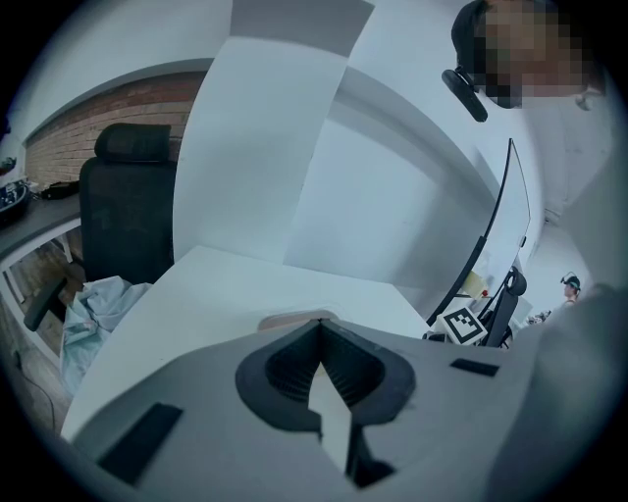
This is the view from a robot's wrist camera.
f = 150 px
| distance camera to the spot at pixel <430, 132> | 0.460 m |
| the spot at pixel <399, 237> distance to camera | 0.750 m |
| distance from camera to the spot at pixel <191, 204> | 0.375 m |
| the spot at pixel <399, 237> / the spot at pixel <191, 204> distance | 0.932 m |
